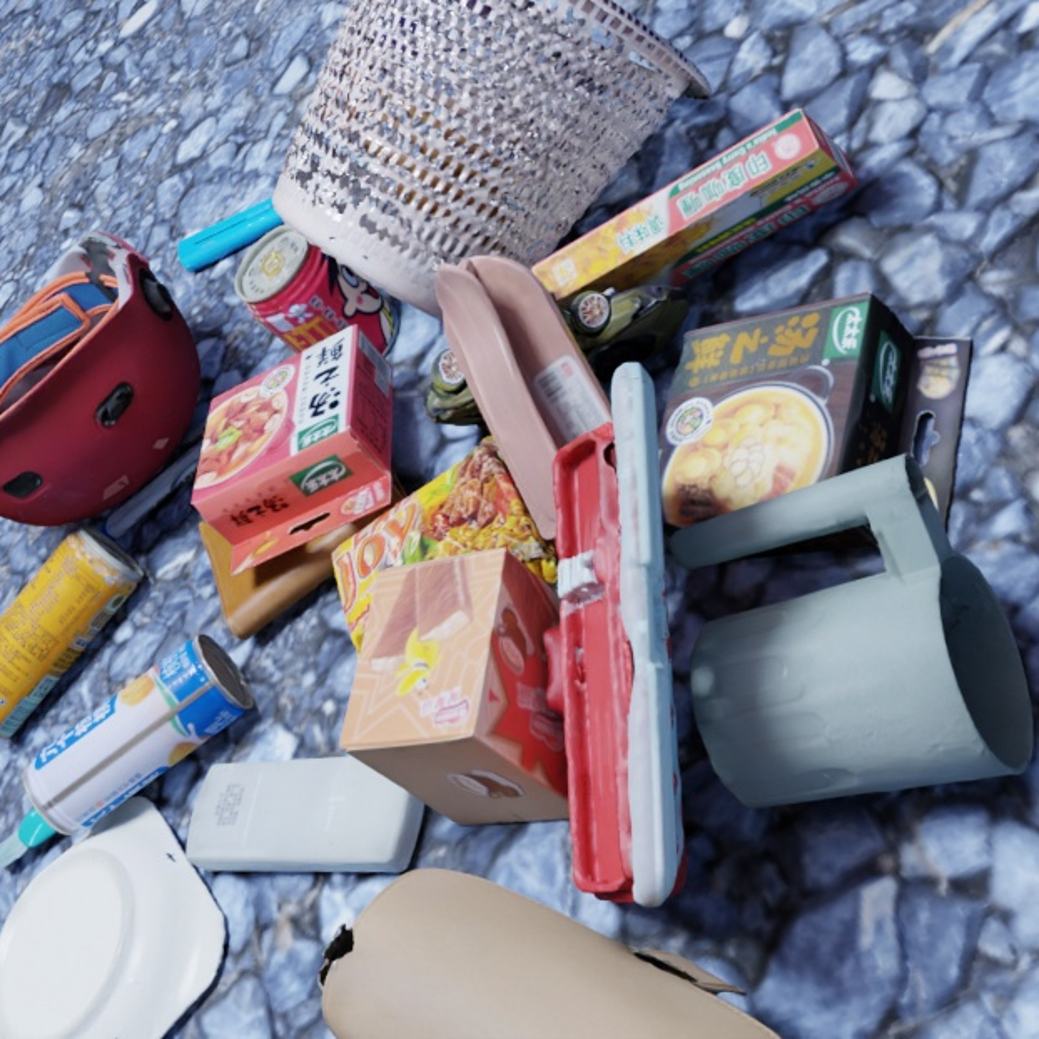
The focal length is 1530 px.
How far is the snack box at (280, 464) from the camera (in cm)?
90.6
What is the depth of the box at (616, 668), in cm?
62.0
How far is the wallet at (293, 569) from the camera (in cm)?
93.7
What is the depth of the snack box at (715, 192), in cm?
80.1
